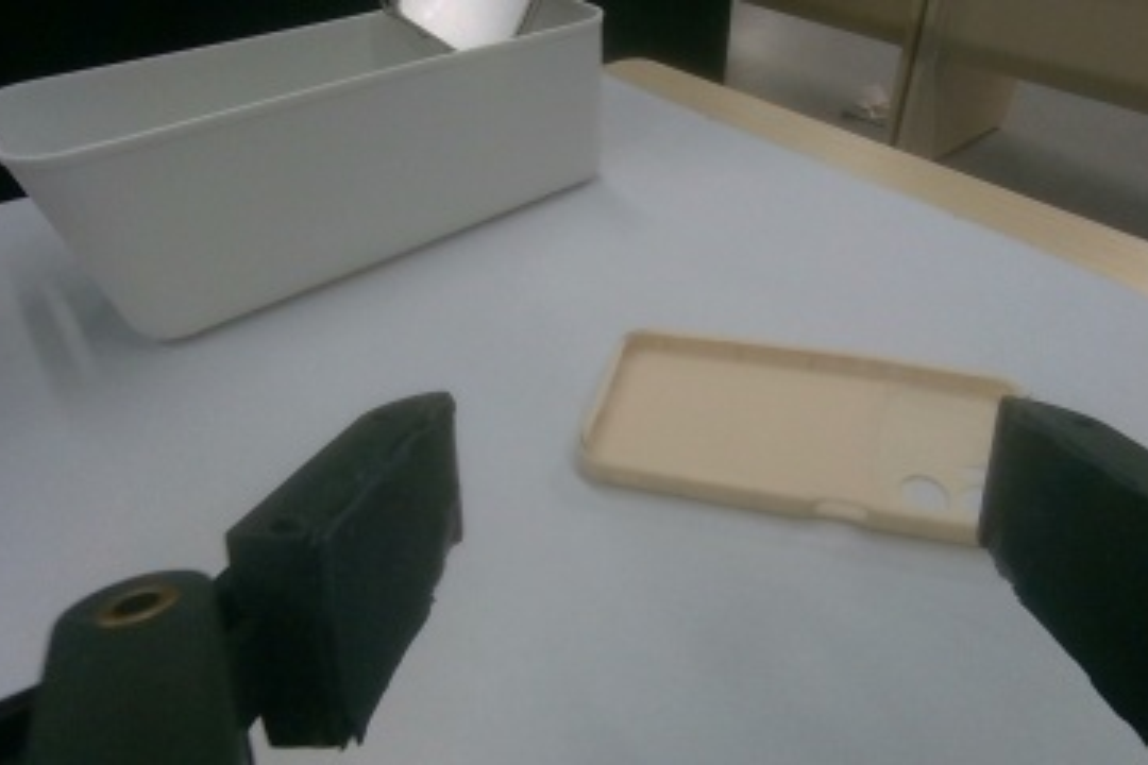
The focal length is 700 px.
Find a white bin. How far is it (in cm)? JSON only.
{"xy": [307, 164], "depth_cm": 30.8}
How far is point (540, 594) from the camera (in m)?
0.224
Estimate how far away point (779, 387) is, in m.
0.292
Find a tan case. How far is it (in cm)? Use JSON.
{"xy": [782, 425], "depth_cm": 27.6}
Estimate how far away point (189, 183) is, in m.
0.281
